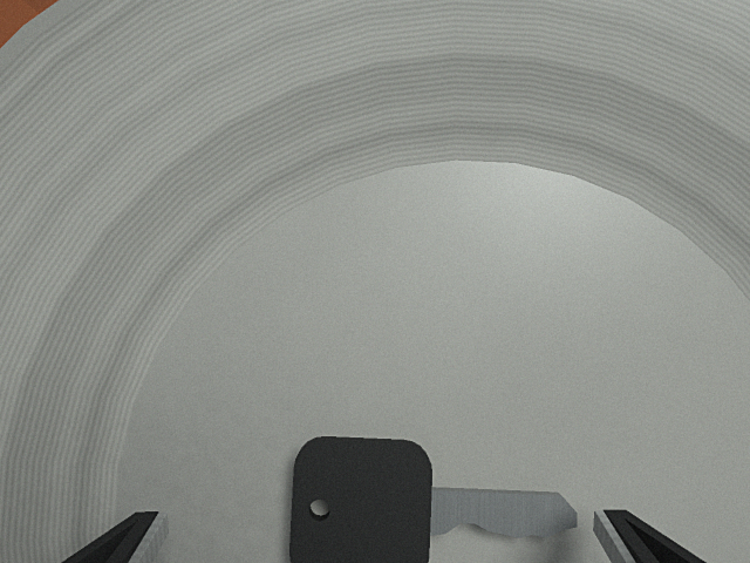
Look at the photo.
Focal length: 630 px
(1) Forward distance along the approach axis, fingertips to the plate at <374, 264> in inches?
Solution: 0.9
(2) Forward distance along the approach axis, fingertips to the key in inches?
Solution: 0.3
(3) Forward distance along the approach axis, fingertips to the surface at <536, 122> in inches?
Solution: 1.2
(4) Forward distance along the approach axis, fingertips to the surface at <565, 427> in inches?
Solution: 0.6
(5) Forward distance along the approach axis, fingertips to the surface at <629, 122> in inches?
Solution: 1.1
